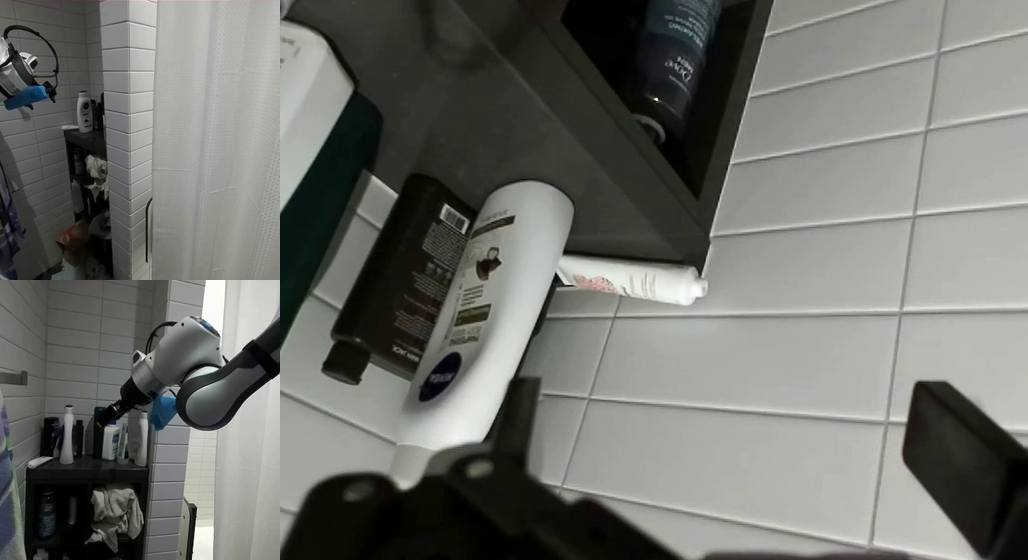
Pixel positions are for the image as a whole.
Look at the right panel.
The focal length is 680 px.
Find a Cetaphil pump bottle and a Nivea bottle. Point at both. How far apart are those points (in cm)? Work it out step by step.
Cetaphil pump bottle: pixel (280, 140), depth ≈ 36.6 cm
Nivea bottle: pixel (489, 306), depth ≈ 44.1 cm
Difference across the image ≈ 13.2 cm
Depth difference = 44.1 − 36.6 = 7.5 cm
Total distance = √(difference across the image² + depth difference²) = √(13.2² + 7.5²) = 15.2 cm
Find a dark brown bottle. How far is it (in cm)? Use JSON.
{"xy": [405, 269], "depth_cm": 48.7}
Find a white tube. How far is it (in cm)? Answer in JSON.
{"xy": [647, 280], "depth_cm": 51.7}
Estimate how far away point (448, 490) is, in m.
0.113
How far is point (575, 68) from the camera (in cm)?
41.3
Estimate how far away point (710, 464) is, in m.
0.477
